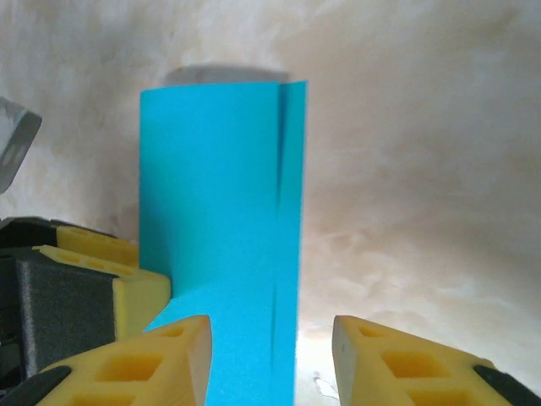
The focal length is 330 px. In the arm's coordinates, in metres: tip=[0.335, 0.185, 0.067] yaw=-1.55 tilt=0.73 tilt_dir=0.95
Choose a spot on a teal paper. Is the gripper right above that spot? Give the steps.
Teal paper: at (222, 145)
Spot straight below the gripper: (350, 286)
Error right in the picture ≈ -0.062 m
Error up in the picture ≈ 0.062 m
Picture right, in the arm's axes = (cos(yaw), sin(yaw)) = (cos(-1.55), sin(-1.55)) = (0.021, -1.000)
Picture up, in the arm's axes = (-sin(yaw), cos(yaw)) = (1.000, 0.021)
Move = error right × picture right + error up × picture up = -0.062 × (0.021, -1.000) + 0.062 × (1.000, 0.021) = (0.061, 0.063) m
Target = tip + move = (0.335, 0.185) + (0.061, 0.063) = (0.396, 0.248) m
Distance to move = √(0.061² + 0.063²) = 0.088 m
Lined up (within 0.02 m)? 0.088 ≥ 0.02, so no
